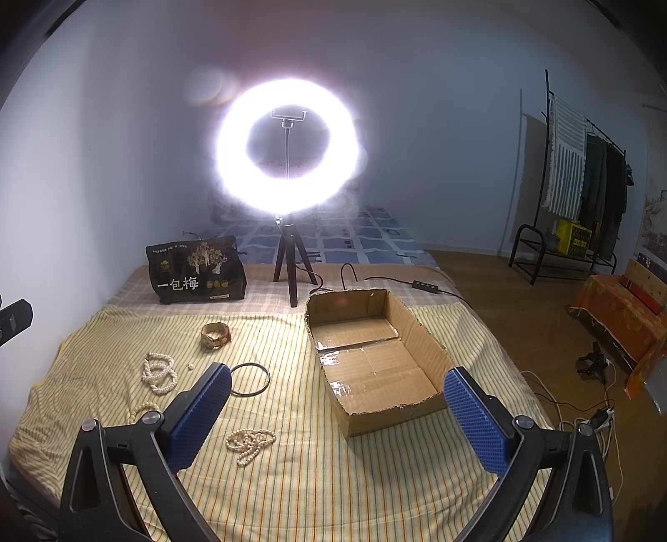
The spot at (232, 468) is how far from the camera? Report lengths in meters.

0.235 meters

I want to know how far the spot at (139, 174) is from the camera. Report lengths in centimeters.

59.4 centimeters

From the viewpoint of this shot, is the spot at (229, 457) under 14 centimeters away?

no

